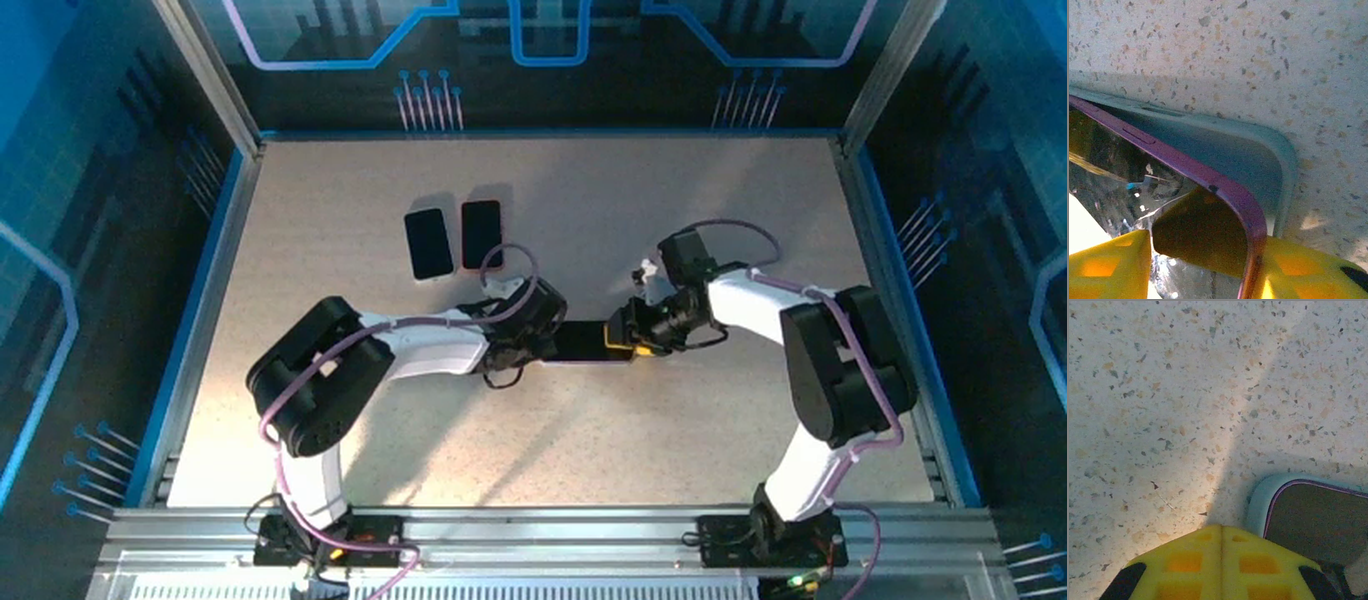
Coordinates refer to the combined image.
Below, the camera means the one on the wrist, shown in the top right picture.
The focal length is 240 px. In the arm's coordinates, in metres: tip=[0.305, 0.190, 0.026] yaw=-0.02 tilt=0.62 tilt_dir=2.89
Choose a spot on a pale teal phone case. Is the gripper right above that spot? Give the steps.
Pale teal phone case: at (1240, 149)
Spot straight below the gripper: (1194, 242)
Gap right in the image ≈ 0.010 m
Gap up in the image ≈ 0.035 m
Image right, in the arm's axes = (cos(yaw), sin(yaw)) = (cos(-0.02), sin(-0.02)) = (1.000, -0.020)
Image up, in the arm's axes = (-sin(yaw), cos(yaw)) = (0.020, 1.000)
Move = gap right × image right + gap up × image up = 0.010 × (1.000, -0.020) + 0.035 × (0.020, 1.000) = (0.011, 0.035) m
Target = tip + move = (0.305, 0.190) + (0.011, 0.035) = (0.316, 0.225) m
Distance to move = √(0.011² + 0.035²) = 0.037 m
Lined up (within 0.02 m)? 0.037 ≥ 0.02, so no
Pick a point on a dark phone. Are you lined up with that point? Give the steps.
Dark phone: at (1109, 156)
Spot straight below the gripper: (1194, 242)
Gap right in the image ≈ -0.051 m
Gap up in the image ≈ 0.024 m
Image right, in the arm's axes = (cos(yaw), sin(yaw)) = (cos(-0.02), sin(-0.02)) = (1.000, -0.020)
Image up, in the arm's axes = (-sin(yaw), cos(yaw)) = (0.020, 1.000)
Move = gap right × image right + gap up × image up = -0.051 × (1.000, -0.020) + 0.024 × (0.020, 1.000) = (-0.051, 0.025) m
Target = tip + move = (0.305, 0.190) + (-0.051, 0.025) = (0.254, 0.215) m
Distance to move = √((-0.051)² + 0.025²) = 0.057 m
Lined up (within 0.02 m)? 0.057 ≥ 0.02, so no
